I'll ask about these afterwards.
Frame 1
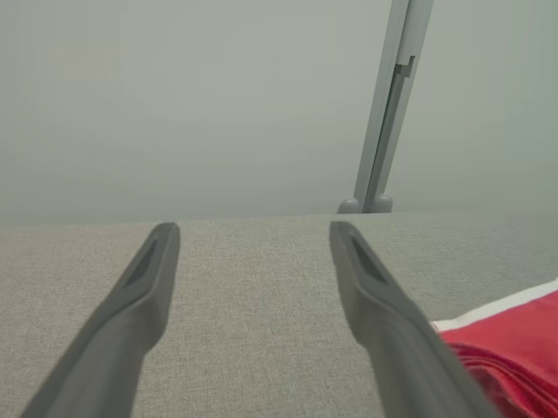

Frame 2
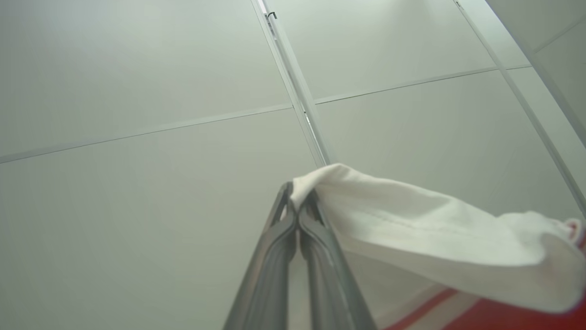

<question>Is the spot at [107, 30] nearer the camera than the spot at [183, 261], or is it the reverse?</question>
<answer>The spot at [183, 261]</answer>
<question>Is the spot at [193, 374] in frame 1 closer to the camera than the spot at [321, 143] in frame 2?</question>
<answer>Yep</answer>
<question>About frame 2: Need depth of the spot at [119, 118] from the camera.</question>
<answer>About 615 millimeters</answer>
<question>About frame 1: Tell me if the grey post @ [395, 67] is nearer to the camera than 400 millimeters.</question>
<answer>Nope</answer>
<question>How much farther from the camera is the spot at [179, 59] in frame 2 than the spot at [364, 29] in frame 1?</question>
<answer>93 millimeters</answer>
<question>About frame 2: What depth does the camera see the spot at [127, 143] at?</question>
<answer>About 601 millimeters</answer>
